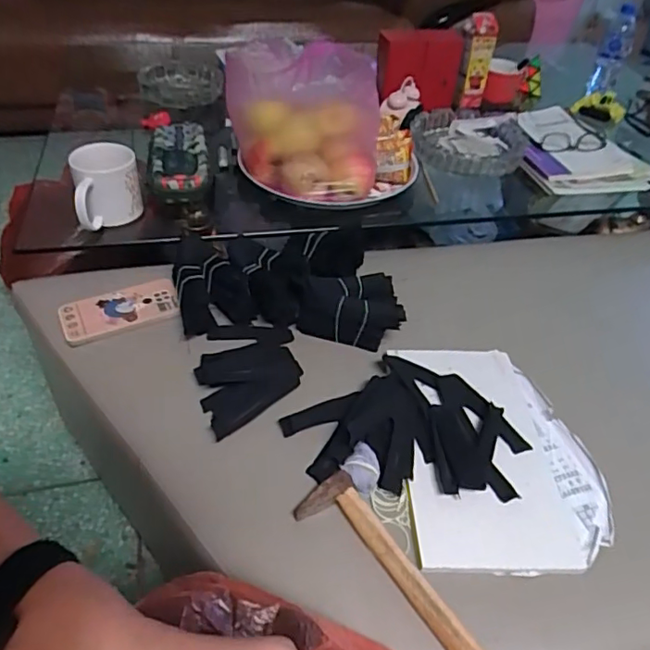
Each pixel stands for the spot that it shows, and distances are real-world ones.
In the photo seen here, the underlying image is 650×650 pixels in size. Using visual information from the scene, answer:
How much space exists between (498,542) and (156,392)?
1.382 ft

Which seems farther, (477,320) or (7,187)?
(7,187)

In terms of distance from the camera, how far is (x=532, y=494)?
1.981 ft

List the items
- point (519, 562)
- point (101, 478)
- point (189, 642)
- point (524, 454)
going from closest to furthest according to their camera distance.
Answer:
1. point (189, 642)
2. point (519, 562)
3. point (524, 454)
4. point (101, 478)

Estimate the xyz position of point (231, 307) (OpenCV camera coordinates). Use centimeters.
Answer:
(-12.4, -2.3, 74.8)

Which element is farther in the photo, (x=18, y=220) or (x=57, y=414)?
(x=18, y=220)

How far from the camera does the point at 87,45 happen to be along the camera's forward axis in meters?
1.507

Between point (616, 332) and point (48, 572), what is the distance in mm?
988

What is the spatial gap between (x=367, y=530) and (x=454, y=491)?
0.100m

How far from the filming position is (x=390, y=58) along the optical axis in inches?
42.11

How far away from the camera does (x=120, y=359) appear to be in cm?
72.1

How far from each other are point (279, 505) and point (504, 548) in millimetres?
231

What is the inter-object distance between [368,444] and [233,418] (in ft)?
0.516

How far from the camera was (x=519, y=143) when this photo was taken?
1.029 meters

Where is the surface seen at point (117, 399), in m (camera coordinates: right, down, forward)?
(-0.249, 0.089, 0.675)

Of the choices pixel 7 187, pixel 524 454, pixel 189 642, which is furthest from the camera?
pixel 7 187

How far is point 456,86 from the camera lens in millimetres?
1174

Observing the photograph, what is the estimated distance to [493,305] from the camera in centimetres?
100.9

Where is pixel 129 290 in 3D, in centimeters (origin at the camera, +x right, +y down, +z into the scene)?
(-27.7, -4.9, 79.5)

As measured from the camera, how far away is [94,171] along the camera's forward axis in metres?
0.778

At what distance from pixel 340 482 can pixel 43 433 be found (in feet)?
2.337

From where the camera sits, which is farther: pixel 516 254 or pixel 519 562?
pixel 516 254

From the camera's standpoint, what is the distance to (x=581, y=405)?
992mm
